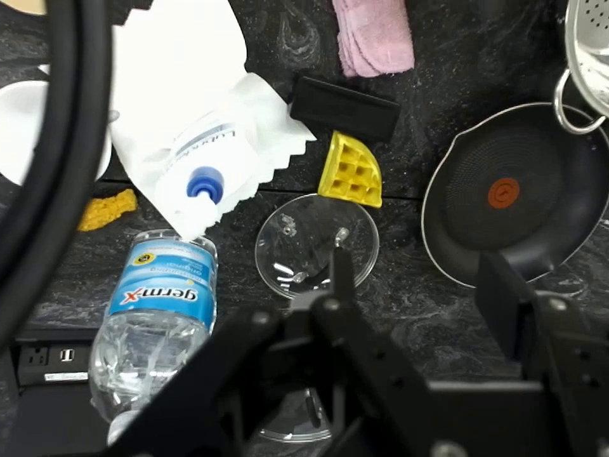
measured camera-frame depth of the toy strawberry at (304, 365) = Not in view.
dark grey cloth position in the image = Not in view.
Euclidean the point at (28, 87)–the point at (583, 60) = 0.575 meters.
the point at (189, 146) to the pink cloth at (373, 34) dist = 0.229 meters.
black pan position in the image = (490, 164)
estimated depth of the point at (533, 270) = 0.662 meters.
